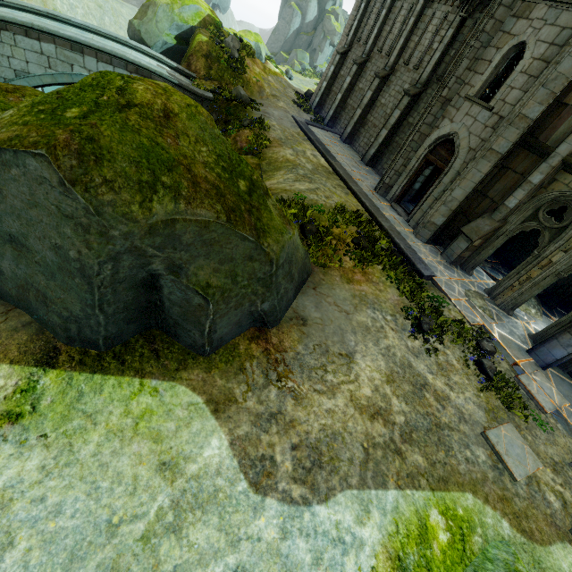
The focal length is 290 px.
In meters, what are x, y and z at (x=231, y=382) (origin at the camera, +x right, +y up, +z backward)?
(-1.05, -1.84, -5.46)

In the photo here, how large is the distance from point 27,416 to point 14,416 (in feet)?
0.46

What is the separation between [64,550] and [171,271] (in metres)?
3.72

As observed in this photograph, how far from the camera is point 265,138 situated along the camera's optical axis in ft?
50.9

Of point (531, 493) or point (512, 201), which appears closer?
point (531, 493)

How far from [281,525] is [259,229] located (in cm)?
498

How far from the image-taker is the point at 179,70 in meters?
17.6

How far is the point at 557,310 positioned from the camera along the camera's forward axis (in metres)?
13.3

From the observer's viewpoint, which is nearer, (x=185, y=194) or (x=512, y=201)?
(x=185, y=194)

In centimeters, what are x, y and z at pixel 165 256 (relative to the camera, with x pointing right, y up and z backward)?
(-195, 47, -464)

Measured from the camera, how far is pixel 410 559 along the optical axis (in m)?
4.61

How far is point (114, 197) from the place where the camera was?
160 inches

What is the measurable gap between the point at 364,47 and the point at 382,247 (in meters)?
18.2

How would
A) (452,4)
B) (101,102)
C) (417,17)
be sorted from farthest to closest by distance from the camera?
(417,17) > (452,4) > (101,102)

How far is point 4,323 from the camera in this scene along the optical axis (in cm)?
471

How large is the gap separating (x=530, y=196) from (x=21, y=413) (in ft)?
48.9

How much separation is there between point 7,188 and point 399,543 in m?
8.10

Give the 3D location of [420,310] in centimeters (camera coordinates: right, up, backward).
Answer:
(442, -81, -940)

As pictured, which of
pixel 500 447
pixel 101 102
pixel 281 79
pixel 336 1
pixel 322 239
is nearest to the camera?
pixel 101 102

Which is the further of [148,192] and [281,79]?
[281,79]

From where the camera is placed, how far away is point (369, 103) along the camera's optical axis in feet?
62.5

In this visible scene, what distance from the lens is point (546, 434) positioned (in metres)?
7.43

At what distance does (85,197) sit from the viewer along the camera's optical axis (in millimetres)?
3885
